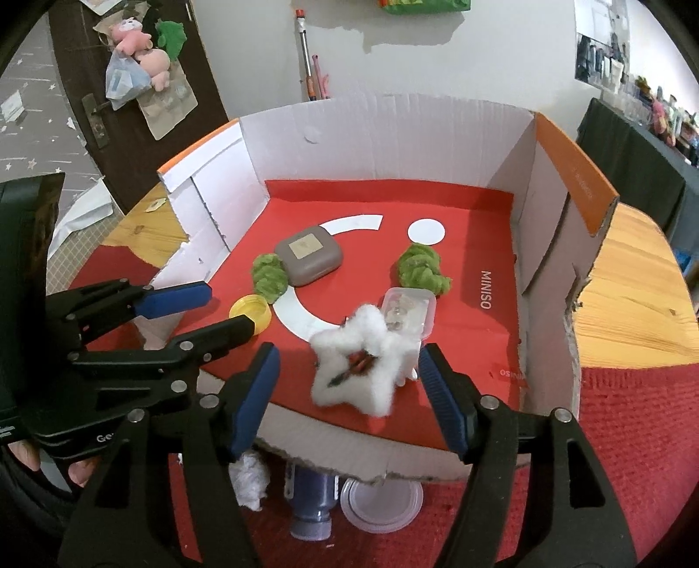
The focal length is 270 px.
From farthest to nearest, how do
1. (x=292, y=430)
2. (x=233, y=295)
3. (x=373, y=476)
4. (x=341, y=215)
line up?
(x=341, y=215) > (x=233, y=295) > (x=292, y=430) > (x=373, y=476)

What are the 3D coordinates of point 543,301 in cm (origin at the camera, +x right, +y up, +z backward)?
(12.0, -1.4, -13.4)

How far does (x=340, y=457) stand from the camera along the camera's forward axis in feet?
0.297

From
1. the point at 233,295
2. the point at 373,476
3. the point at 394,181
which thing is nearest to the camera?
the point at 373,476

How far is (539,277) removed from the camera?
0.147 meters

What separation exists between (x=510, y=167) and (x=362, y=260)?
148 millimetres

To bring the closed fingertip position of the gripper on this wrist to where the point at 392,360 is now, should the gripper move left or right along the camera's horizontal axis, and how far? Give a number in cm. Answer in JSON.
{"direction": "right", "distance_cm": 2.2}

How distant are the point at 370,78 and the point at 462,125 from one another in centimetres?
103.8

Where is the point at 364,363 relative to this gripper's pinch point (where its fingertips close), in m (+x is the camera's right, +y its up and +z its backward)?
(0.008, -0.010, -0.015)

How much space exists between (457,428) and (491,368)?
84mm

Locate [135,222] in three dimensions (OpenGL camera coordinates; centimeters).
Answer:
(-40.8, 10.8, -39.1)

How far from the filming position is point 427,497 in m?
0.103

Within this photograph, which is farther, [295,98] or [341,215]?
[295,98]

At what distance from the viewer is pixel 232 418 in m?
0.067

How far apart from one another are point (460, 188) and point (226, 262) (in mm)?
227

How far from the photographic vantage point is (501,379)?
127 mm

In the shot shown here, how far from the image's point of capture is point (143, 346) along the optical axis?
14.0 centimetres

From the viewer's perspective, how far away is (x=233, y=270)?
0.761 feet

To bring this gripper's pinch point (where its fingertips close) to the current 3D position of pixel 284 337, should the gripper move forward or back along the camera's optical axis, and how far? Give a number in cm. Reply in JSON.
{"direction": "forward", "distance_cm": 4.8}

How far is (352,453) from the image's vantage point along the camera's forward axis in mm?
95

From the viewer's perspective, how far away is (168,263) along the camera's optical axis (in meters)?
0.186

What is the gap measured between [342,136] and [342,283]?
132 mm

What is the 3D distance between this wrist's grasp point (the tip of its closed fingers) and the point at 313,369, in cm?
4.1

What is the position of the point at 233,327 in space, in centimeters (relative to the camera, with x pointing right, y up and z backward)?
(-6.3, -2.6, -13.8)

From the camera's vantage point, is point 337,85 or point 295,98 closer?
point 337,85

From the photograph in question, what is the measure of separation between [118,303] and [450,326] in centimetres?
21.3
